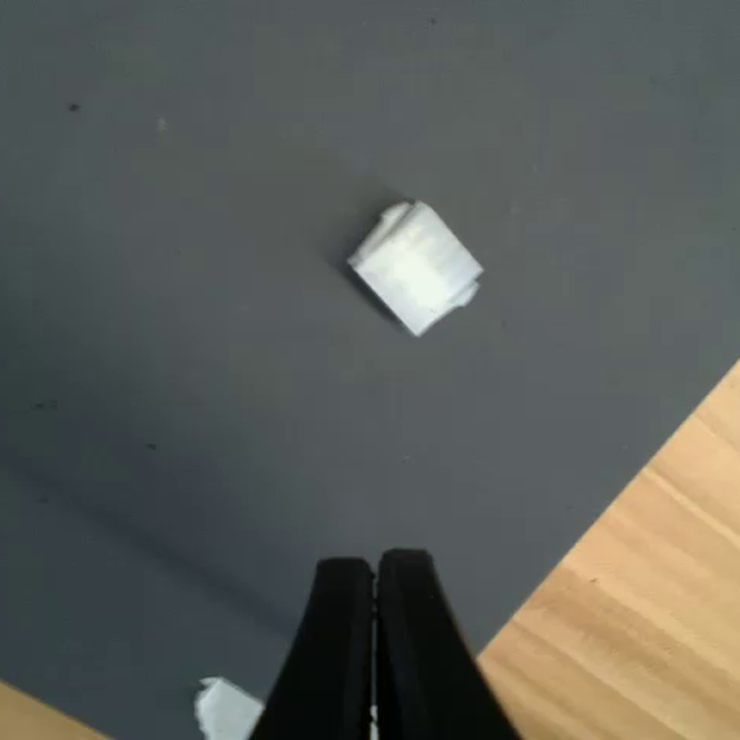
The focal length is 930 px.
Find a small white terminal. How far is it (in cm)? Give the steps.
Pixel: (417, 270)
Edge pixels: (377, 222), (455, 309)
Size in pixels = sqrt((455 - 377)^2 + (309 - 222)^2) = 117 px
Actual size ≈ 3.0 cm
Distance from the camera = focal length * actual size / size in pixels = 930 * 3.0 / 117 = 23.8 cm
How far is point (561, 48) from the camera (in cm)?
23.6
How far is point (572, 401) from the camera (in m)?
0.267
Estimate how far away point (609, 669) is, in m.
0.302
